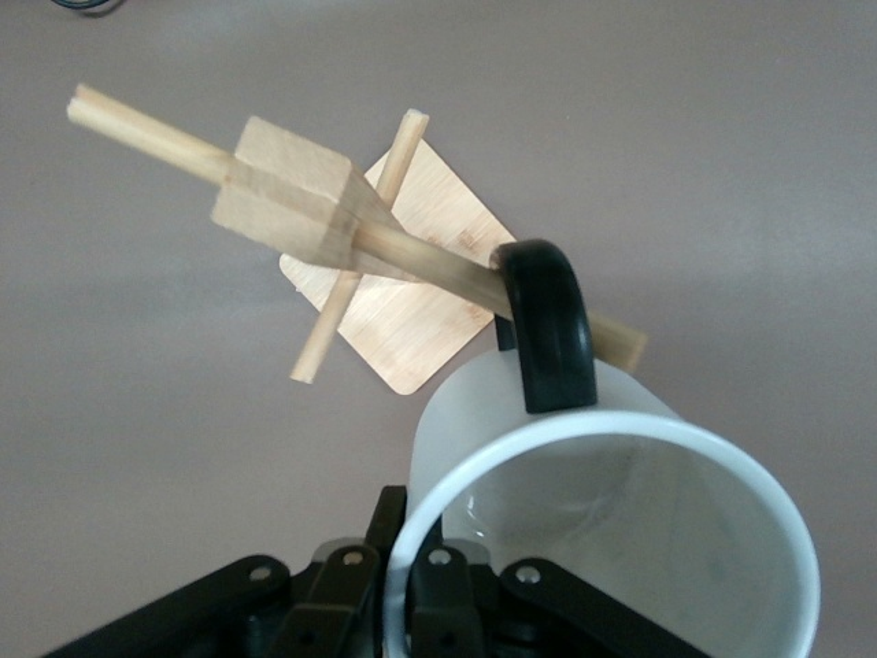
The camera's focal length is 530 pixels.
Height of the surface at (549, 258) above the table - 33.7cm
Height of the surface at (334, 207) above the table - 33.7cm
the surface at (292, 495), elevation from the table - 0.0cm
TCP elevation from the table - 29.7cm
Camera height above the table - 45.6cm
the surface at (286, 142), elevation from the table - 33.8cm
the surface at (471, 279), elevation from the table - 31.8cm
